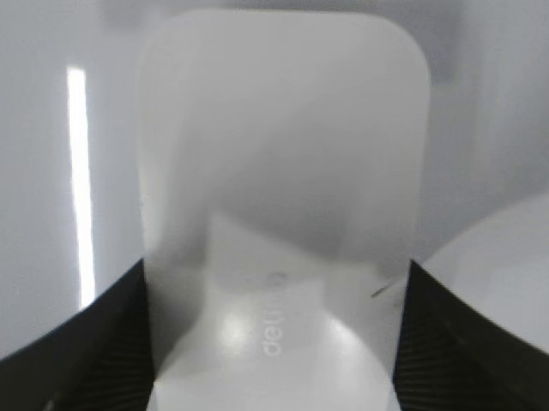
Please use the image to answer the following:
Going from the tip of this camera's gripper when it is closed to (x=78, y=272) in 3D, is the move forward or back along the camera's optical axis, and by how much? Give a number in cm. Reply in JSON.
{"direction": "forward", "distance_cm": 2.2}

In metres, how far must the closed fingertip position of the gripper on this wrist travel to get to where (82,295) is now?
0.072

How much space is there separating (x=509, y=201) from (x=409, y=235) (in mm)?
39

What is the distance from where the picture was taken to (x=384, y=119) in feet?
0.292

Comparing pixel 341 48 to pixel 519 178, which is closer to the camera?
pixel 341 48

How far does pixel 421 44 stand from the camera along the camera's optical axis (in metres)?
0.103

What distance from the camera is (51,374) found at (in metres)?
0.065

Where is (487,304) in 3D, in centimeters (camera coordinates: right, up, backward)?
(6.4, -3.5, -12.9)

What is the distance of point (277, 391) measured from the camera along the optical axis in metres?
0.104

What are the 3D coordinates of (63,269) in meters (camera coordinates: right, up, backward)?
(-0.072, -0.027, -0.144)

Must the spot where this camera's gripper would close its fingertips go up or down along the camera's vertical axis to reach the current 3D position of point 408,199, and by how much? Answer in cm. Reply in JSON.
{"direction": "up", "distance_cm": 2.3}

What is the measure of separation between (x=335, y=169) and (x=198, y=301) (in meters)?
0.044

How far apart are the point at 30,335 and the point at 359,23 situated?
157 mm

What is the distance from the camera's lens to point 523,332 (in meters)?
0.131

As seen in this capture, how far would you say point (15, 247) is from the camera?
0.468 ft

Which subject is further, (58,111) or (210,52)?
(58,111)

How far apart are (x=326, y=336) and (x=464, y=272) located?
0.168 ft

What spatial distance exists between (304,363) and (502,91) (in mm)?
83

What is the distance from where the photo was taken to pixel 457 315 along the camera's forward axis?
0.084 metres

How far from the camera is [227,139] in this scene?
0.290 feet

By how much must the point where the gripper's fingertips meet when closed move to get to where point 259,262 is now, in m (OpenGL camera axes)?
(-0.003, 0.009, 0.026)

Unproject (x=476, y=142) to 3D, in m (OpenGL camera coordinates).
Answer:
(0.052, 0.012, -0.110)

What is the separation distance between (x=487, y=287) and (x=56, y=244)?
13.7 centimetres

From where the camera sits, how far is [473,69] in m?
0.104

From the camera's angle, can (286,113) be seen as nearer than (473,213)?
Yes
